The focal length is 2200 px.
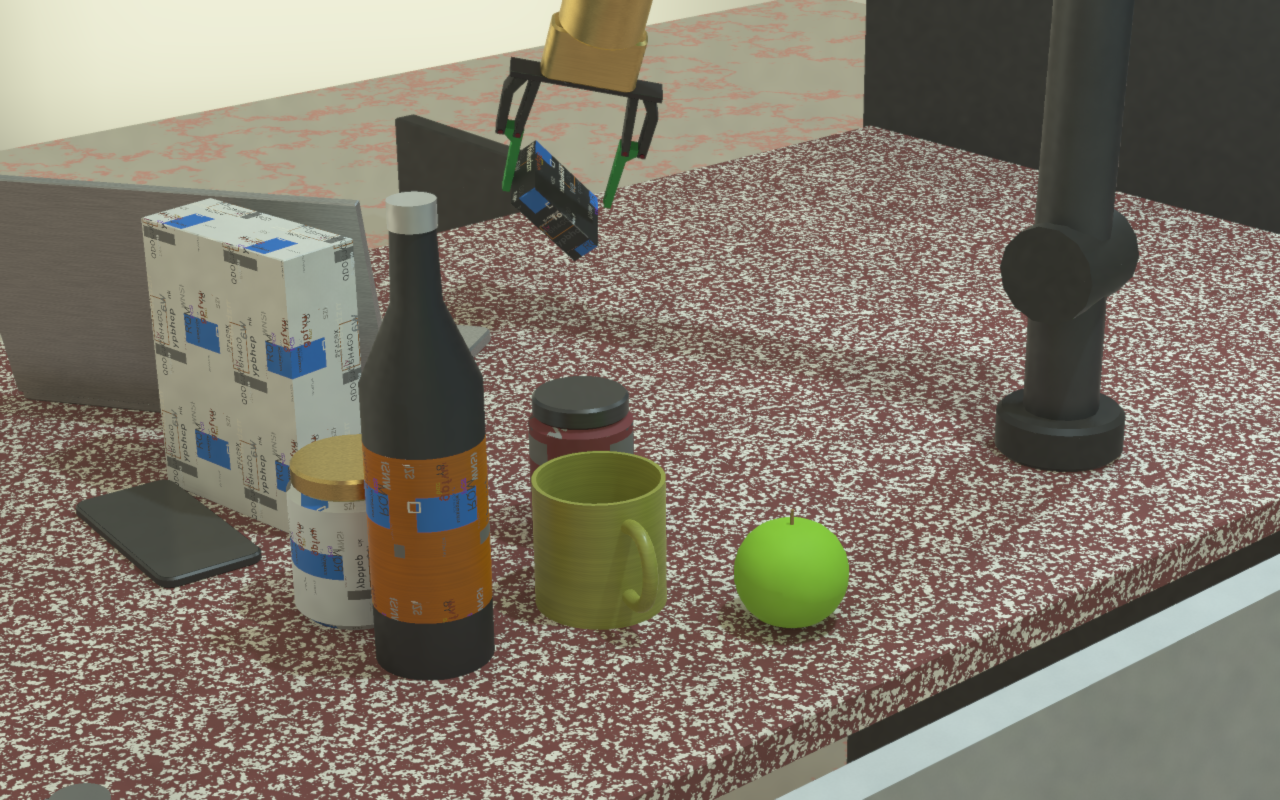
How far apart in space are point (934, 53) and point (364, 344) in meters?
1.03

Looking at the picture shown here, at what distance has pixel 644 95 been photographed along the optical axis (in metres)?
1.84

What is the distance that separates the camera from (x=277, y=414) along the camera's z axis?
1.54 metres

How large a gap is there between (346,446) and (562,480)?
146 millimetres

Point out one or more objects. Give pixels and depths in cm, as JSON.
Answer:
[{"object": "bottle", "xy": [425, 468], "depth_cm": 131.7}]

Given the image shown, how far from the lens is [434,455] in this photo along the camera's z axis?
51.76 inches

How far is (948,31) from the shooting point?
245.7cm

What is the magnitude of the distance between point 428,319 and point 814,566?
0.29 metres

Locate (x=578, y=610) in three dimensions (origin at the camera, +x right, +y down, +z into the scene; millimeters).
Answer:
(-40, 137, 1428)

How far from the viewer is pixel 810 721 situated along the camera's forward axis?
1.33m

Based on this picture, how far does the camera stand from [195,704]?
134.7cm

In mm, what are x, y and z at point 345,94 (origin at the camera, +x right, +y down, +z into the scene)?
(-858, -890, 6404)

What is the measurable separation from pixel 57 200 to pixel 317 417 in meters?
0.31

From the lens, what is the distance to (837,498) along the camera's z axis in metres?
1.61

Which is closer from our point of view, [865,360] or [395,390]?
[395,390]

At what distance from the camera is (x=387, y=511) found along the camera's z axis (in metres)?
1.33

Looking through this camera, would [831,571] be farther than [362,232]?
No

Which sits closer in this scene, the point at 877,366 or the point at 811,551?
the point at 811,551
